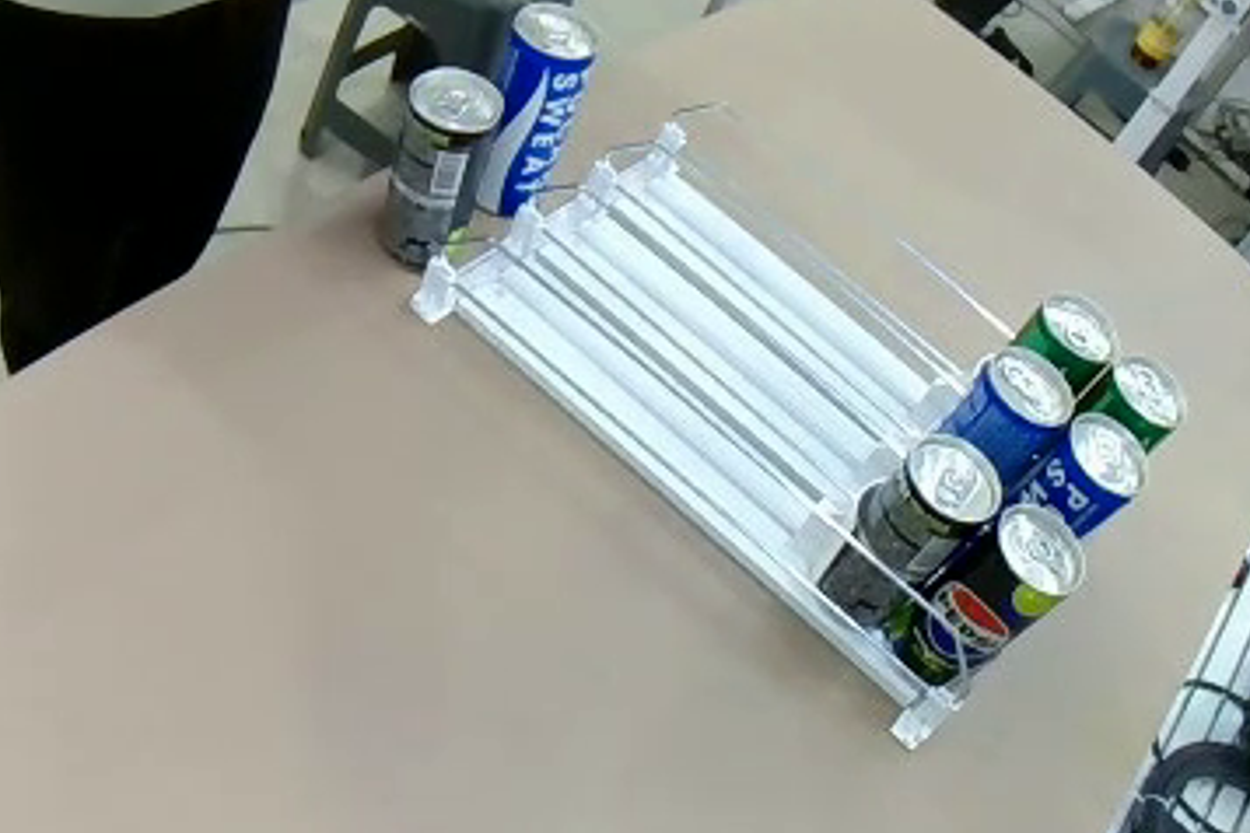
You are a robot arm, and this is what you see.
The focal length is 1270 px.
1. To slide the green can at (1066, 330) away from the centre of the photo, which side of it should you push on, right or left?
Left.
2. A scan reads the image's pixels row by row starting from the top. Which does it reach first, the dark can at (933, 505) or the green can at (1066, 330)?
The green can.
